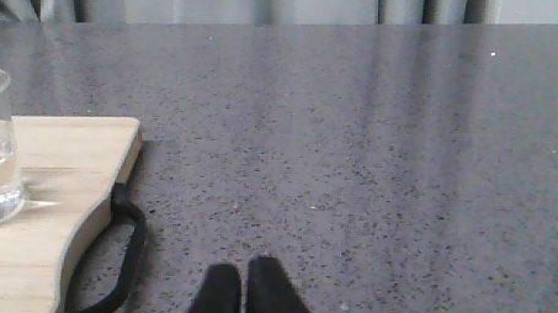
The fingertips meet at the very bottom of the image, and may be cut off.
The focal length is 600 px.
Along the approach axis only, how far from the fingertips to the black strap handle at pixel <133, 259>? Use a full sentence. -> The approach-axis offset between the TCP and the black strap handle at pixel <133, 259> is 12.8 cm.
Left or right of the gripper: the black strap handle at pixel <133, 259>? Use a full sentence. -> To reach the black strap handle at pixel <133, 259>, the hand has to go left.
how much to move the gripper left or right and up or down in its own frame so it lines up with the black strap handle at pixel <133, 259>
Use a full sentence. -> The sideways and vertical offset from the gripper's axis to the black strap handle at pixel <133, 259> is 4.9 cm to the left and 6.9 cm down.
